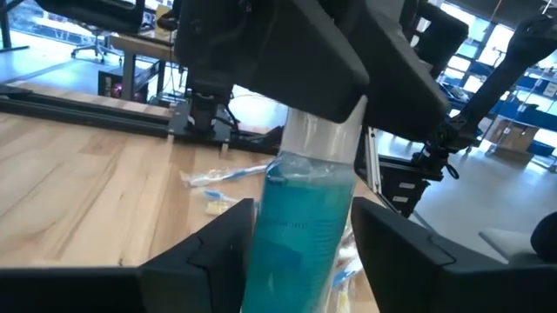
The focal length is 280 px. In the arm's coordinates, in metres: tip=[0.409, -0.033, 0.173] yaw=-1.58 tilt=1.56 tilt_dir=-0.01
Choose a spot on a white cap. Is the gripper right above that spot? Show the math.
White cap: pixel (322, 139)
Where the gripper would land: (306, 208)
Gap right in the picture ≈ -0.006 m (measured in the arm's xy plane; from this camera angle, the point appears right of the landing spot)
Gap up in the picture ≈ -0.018 m (measured in the arm's xy plane; from this camera angle, the point appears above the landing spot)
Picture right, in the arm's axes = (cos(yaw), sin(yaw)) = (cos(-1.58), sin(-1.58)) = (-0.009, -1.000)
Picture up, in the arm's axes = (-sin(yaw), cos(yaw)) = (1.000, -0.009)
Move = gap right * picture right + gap up * picture up = -0.006 * (-0.009, -1.000) + (-0.018) * (1.000, -0.009) = (-0.018, 0.006) m
Goal = tip + move = (0.409, -0.033) + (-0.018, 0.006) = (0.391, -0.027) m
Length of the move = sqrt((-0.018)^2 + 0.006^2) = 0.019 m
Lined up (within 0.02 m)? 0.019 < 0.02, so yes
